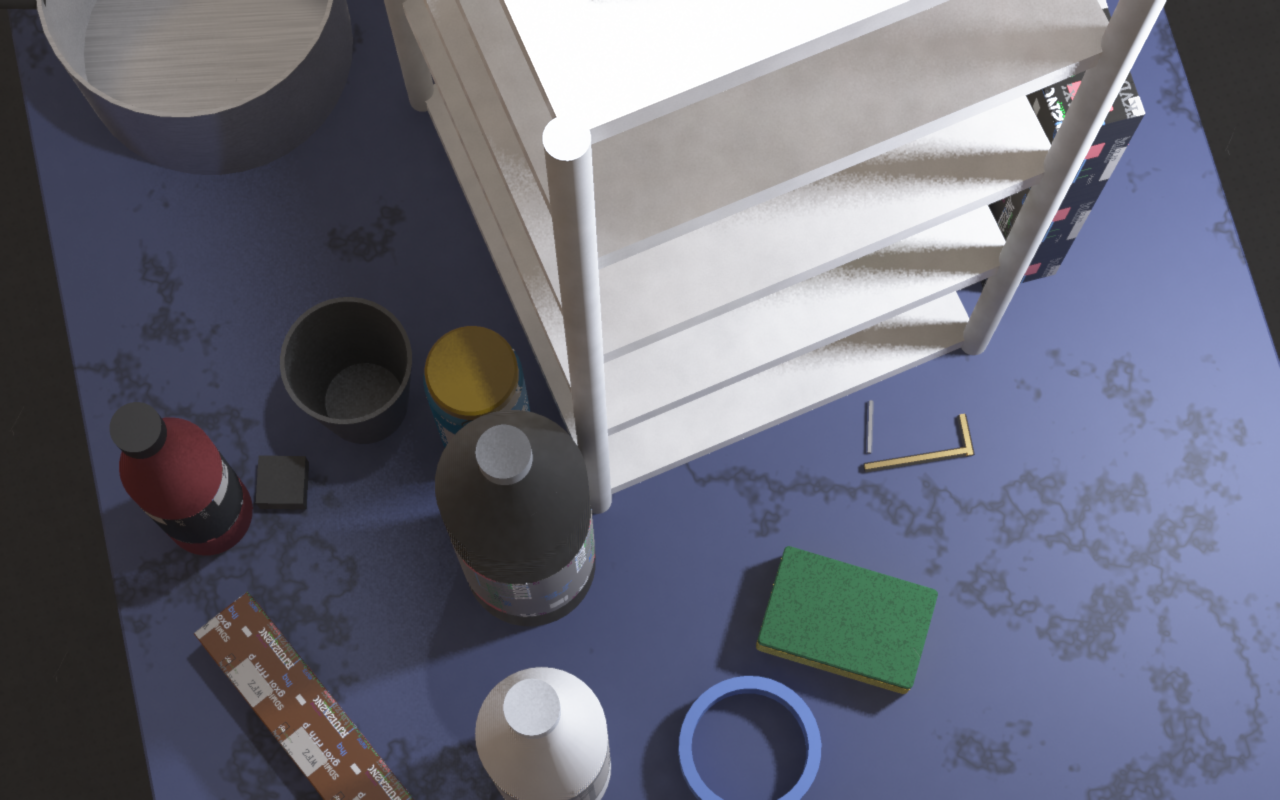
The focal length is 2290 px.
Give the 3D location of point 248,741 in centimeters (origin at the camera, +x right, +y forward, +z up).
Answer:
(-25.7, 150.5, -22.5)

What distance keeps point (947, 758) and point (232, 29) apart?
0.71 meters

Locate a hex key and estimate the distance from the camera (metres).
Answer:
(929, 456), 1.548 metres

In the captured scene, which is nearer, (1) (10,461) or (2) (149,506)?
(2) (149,506)

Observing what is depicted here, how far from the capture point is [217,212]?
1.60 meters

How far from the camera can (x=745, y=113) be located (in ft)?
3.55

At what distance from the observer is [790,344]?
4.557 ft

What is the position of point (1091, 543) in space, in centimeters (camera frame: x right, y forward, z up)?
(30.4, 153.9, -9.6)

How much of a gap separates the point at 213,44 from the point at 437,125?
0.18 m

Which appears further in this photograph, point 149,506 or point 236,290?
point 236,290

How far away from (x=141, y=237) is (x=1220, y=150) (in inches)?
54.83

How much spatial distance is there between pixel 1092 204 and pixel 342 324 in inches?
19.34

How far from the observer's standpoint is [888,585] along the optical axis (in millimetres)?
1501

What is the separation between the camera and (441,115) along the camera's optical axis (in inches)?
63.00

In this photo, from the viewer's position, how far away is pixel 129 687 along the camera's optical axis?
240.0 cm

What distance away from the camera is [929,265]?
140.2 centimetres

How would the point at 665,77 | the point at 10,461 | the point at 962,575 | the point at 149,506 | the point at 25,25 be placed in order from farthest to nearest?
the point at 10,461 > the point at 25,25 > the point at 962,575 > the point at 149,506 > the point at 665,77

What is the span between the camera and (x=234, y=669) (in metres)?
1.48
